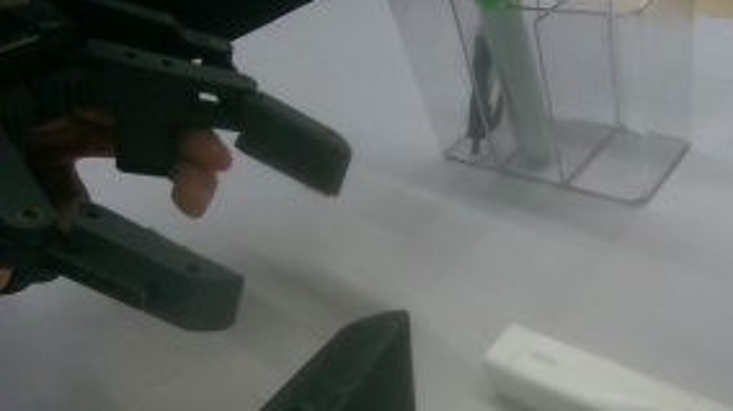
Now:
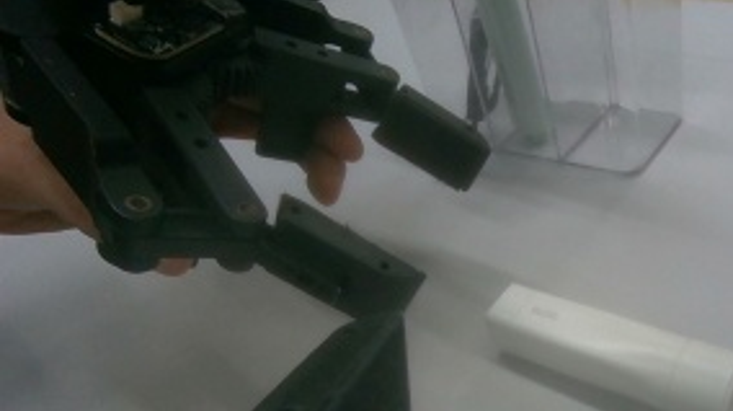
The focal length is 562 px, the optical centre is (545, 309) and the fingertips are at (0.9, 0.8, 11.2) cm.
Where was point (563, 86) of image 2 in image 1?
[568, 105]
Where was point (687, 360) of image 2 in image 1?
out of view
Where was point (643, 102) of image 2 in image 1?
[651, 124]
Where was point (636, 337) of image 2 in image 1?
[640, 391]
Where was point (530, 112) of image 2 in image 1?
[533, 131]
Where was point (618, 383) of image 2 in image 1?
out of view
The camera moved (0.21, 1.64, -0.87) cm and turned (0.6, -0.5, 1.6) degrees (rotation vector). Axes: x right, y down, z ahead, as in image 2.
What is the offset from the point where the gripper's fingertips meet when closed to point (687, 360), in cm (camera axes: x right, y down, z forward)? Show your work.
Match in image 1: out of view, so can't triangulate
Estimated depth ≈ 16.2 cm
Right of the camera = (x − centre x) × depth / focal length = (687 − 545) × 16.2 / 562 = 4.1 cm
Down from the camera = (y − centre y) × depth / focal length = (360 − 309) × 16.2 / 562 = 1.5 cm
Offset = (right, down, depth) − fingertips = (4.1, 1.5, 16.2) − (0.9, 0.8, 11.2) = (3.2, 0.7, 5.0) cm
Between the fingers? no
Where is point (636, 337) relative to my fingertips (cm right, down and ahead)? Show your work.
Match in image 1: (640, 391)
Lens distortion: small
Without the rotation = (640, 391) rotated by (-0.6, 0.5, -1.6) degrees = (648, 394)
Shift in y = 394 − 337 = 57 px
Pixels from centre = 394 − 309 = 85 px
Depth = (focal length × move down − pixels from centre × move ahead) / shift = (562 × 1.64 − 85 × (-0.87)) / 57 = (921.68 − (-73.95)) / 57 = 995.63 / 57 = 17.5 cm
Right of the camera = (x − centre x) × depth / focal length = (636 − 545) × 17.5 / 562 = 2.8 cm
Down from the camera = (y − centre y) × depth / focal length = (337 − 309) × 17.5 / 562 = 0.9 cm
Offset = (right, down, depth) − fingertips = (2.8, 0.9, 17.5) − (0.9, 0.8, 11.2) = (1.9, 0.1, 6.3) cm
Between the fingers? no
